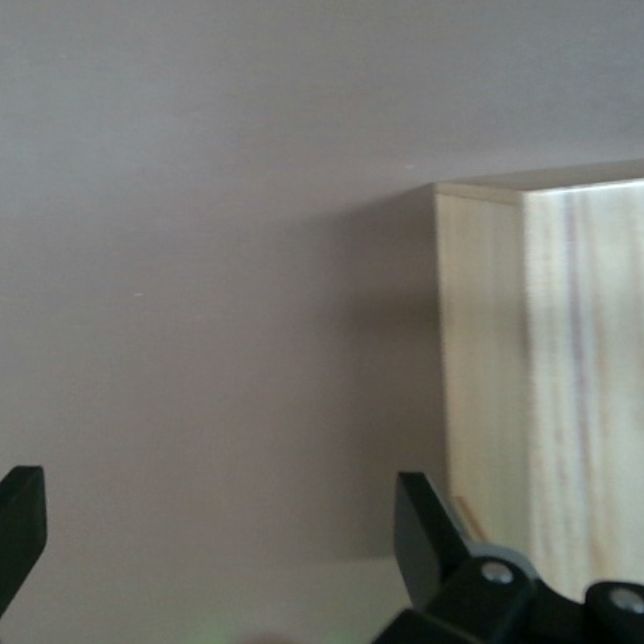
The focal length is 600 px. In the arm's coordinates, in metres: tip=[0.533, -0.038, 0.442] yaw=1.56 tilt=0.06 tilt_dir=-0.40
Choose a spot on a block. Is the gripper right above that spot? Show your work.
Block: pixel (594, 278)
Spot straight below the gripper: (258, 278)
Gap right in the image ≈ 0.224 m
Gap up in the image ≈ 0.025 m
Image right, in the arm's axes = (cos(yaw), sin(yaw)) = (cos(1.56), sin(1.56)) = (0.011, 1.000)
Image up, in the arm's axes = (-sin(yaw), cos(yaw)) = (-1.000, 0.011)
Move = gap right * image right + gap up * image up = 0.224 * (0.011, 1.000) + 0.025 * (-1.000, 0.011) = (-0.023, 0.224) m
New position = tip + move = (0.533, -0.038) + (-0.023, 0.224) = (0.510, 0.186) m
Length of the move = sqrt((-0.023)^2 + 0.224^2) = 0.225 m
Lined up (within 0.02 m)? 0.225 >= 0.02, so no
